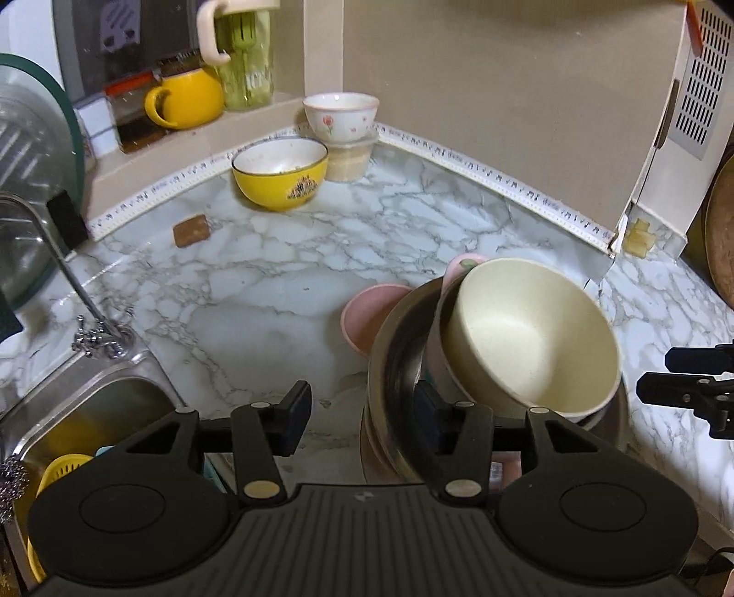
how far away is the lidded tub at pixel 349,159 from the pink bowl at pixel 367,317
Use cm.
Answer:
Roughly 31.6 centimetres.
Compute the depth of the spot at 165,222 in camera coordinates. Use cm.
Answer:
Roughly 40.9 centimetres.
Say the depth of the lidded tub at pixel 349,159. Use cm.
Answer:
Roughly 49.1 centimetres.
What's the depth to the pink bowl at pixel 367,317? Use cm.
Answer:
Roughly 27.4 centimetres.
